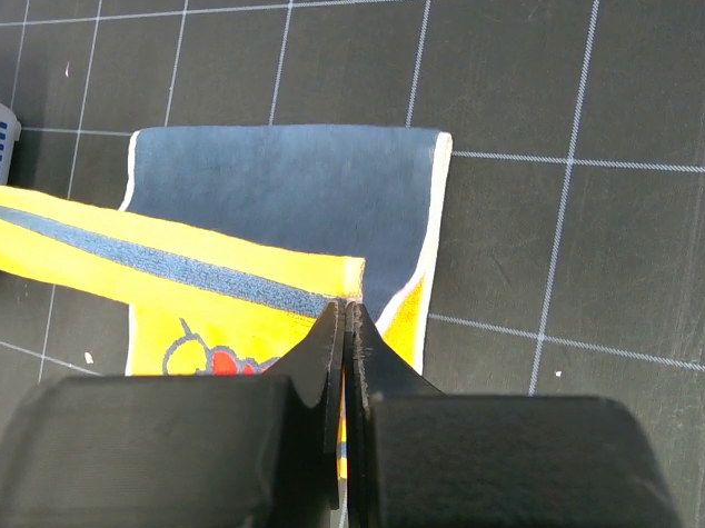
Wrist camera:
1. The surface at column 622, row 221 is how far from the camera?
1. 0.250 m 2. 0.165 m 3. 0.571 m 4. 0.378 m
1
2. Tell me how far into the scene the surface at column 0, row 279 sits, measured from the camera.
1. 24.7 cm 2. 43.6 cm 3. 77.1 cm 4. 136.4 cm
2
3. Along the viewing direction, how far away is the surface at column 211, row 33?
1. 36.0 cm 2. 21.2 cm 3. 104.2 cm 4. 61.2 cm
1
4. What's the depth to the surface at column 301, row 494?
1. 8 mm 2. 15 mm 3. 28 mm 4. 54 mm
4
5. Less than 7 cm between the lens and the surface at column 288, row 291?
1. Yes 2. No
2
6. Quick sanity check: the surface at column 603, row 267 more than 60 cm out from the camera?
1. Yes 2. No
2
